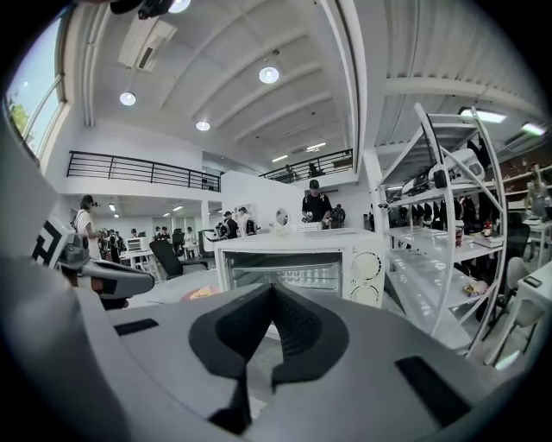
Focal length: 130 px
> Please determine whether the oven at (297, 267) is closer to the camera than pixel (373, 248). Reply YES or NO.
NO
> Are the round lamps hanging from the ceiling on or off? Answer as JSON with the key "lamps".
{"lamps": "on"}
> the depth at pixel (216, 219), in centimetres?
around 542.7 centimeters
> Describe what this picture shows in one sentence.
A fisheye view from behind a gripper with black fingers shows a white toaster oven in a large, bright workspace with people, tables, metal shelving and an upper level with railings.
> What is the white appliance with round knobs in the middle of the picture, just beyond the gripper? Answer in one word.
Oven
